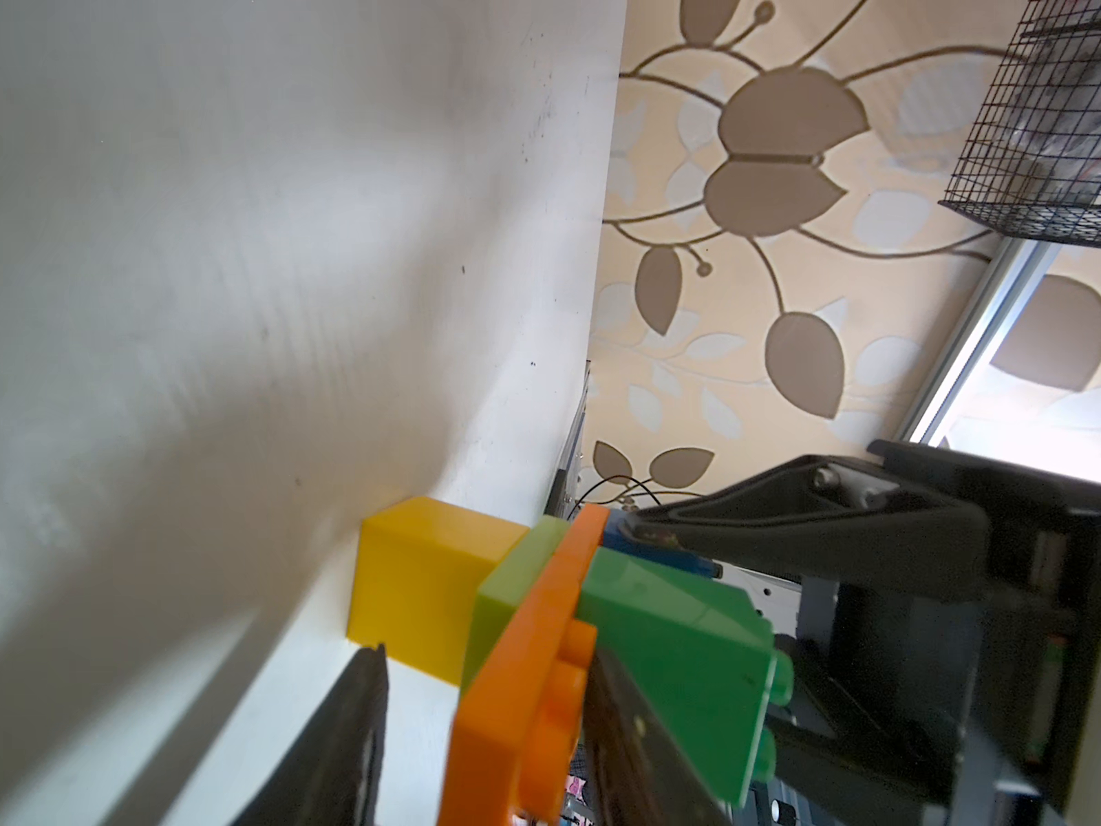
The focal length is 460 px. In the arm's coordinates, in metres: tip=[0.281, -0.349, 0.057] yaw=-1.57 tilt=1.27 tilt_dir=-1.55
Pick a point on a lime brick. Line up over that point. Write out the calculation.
Lime brick: at (513, 571)
Where the gripper would land: (463, 665)
Gap right in the picture ~ 0.020 m
Gap up in the picture ~ 0.008 m
Picture right, in the arm's axes = (cos(yaw), sin(yaw)) = (cos(-1.57), sin(-1.57)) = (0.001, -1.000)
Picture up, in the arm's axes = (-sin(yaw), cos(yaw)) = (1.000, 0.001)
Move = gap right * picture right + gap up * picture up = 0.020 * (0.001, -1.000) + 0.008 * (1.000, 0.001) = (0.008, -0.020) m
Target = tip + move = (0.281, -0.349) + (0.008, -0.020) = (0.289, -0.369) m
Distance to move = sqrt(0.008**2 + (-0.020)**2) = 0.022 m
Already lined up (within 0.02 m)? 0.022 >= 0.02, so no
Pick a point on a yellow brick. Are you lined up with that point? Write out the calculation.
Yellow brick: at (420, 587)
Where the gripper would land: (463, 665)
Gap right in the picture ~ 0.017 m, after correcting for the viewing angle (in raw pixels, the point is left of the landing spot)
Gap up in the picture ~ -0.001 m
Picture right, in the arm's axes = (cos(yaw), sin(yaw)) = (cos(-1.57), sin(-1.57)) = (0.001, -1.000)
Picture up, in the arm's axes = (-sin(yaw), cos(yaw)) = (1.000, 0.001)
Move = gap right * picture right + gap up * picture up = 0.017 * (0.001, -1.000) + (-0.001) * (1.000, 0.001) = (-0.001, -0.017) m
Target = tip + move = (0.281, -0.349) + (-0.001, -0.017) = (0.280, -0.366) m
Distance to move = sqrt((-0.001)**2 + (-0.017)**2) = 0.017 m
Lined up (within 0.02 m)? 0.017 < 0.02, so yes
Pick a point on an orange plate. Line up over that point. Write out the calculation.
Orange plate: at (505, 714)
Where the gripper would land: (463, 665)
Gap right in the picture ~ -0.018 m, after correcting for the viewing angle (in raw pixels, the point is right of the landing spot)
Gap up in the picture ~ 0.019 m, after correcting for the viewing angle (in raw pixels, the point is below the landing spot)
Picture right, in the arm's axes = (cos(yaw), sin(yaw)) = (cos(-1.57), sin(-1.57)) = (0.001, -1.000)
Picture up, in the arm's axes = (-sin(yaw), cos(yaw)) = (1.000, 0.001)
Move = gap right * picture right + gap up * picture up = -0.018 * (0.001, -1.000) + 0.019 * (1.000, 0.001) = (0.019, 0.018) m
Target = tip + move = (0.281, -0.349) + (0.019, 0.018) = (0.300, -0.331) m
Distance to move = sqrt(0.019**2 + 0.018**2) = 0.026 m
Already lined up (within 0.02 m)? 0.026 >= 0.02, so no
